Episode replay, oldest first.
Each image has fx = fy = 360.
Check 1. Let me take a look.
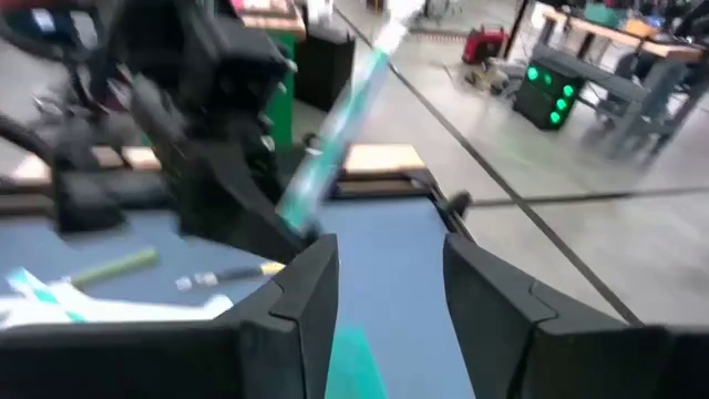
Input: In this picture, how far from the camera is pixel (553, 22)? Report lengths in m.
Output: 3.33
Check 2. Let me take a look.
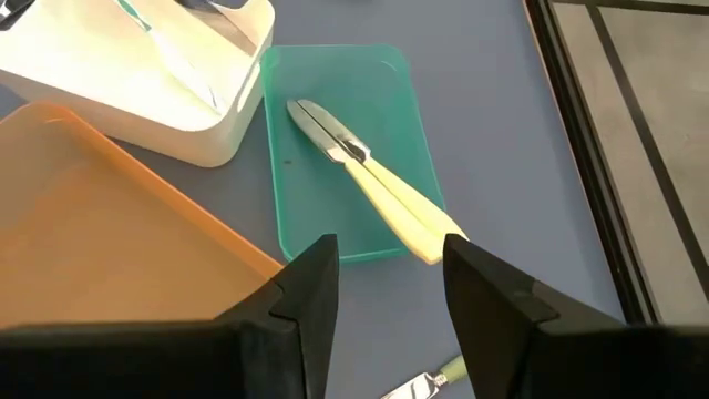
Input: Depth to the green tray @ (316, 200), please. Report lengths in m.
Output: 0.33
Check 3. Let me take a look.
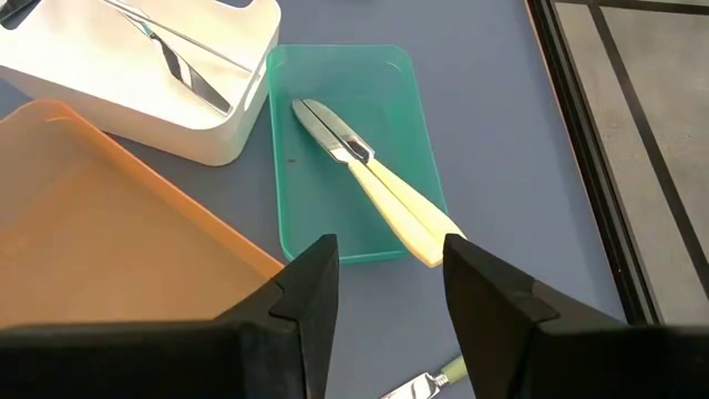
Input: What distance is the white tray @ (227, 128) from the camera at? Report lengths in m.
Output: 0.28
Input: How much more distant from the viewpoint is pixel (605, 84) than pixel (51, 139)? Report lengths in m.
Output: 1.33
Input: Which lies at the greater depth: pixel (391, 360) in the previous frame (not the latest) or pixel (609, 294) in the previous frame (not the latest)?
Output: pixel (609, 294) in the previous frame (not the latest)
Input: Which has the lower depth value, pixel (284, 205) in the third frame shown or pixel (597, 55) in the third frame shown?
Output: pixel (284, 205) in the third frame shown
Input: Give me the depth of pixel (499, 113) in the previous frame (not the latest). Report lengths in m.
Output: 0.41
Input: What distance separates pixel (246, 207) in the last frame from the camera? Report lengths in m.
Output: 0.32
